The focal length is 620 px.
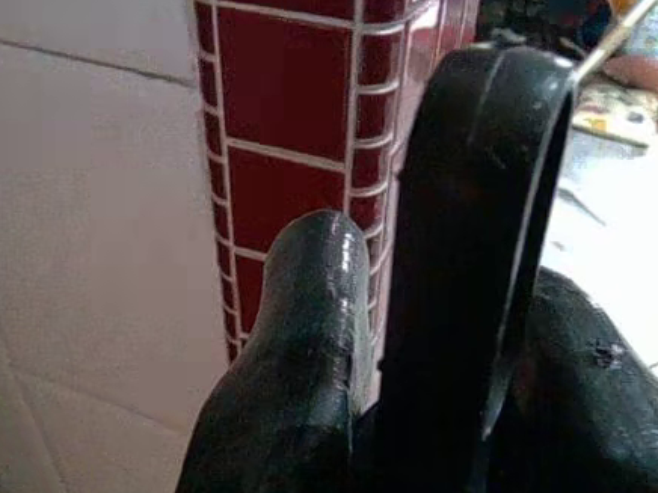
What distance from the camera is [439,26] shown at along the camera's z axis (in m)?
0.242

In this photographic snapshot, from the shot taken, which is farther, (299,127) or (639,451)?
(299,127)

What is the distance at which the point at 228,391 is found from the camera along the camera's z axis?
0.218 feet

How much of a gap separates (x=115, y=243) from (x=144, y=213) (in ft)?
0.097

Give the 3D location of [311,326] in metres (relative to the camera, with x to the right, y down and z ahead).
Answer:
(-0.002, 0.009, 0.070)

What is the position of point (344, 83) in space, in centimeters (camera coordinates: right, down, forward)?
(0.5, -5.3, 19.9)

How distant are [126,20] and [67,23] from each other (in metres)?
0.026

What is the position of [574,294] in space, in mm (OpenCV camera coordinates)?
(30, 6, 73)

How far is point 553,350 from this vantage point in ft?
0.208

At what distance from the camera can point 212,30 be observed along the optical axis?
0.664 feet

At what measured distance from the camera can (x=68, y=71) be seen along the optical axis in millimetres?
235

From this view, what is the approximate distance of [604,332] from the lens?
0.065 m

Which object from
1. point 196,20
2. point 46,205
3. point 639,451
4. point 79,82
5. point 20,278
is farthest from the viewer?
point 20,278

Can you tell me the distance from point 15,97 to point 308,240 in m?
0.213

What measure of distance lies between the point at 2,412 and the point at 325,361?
0.464 metres

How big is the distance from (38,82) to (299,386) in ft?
0.742

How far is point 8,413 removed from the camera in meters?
0.453

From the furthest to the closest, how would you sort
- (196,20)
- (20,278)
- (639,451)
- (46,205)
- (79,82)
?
(20,278) → (46,205) → (79,82) → (196,20) → (639,451)

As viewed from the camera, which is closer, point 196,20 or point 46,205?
point 196,20

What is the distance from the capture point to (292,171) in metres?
0.226

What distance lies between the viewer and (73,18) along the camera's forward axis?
21.9 centimetres

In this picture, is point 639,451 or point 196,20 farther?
point 196,20

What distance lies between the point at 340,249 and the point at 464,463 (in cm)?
3.7
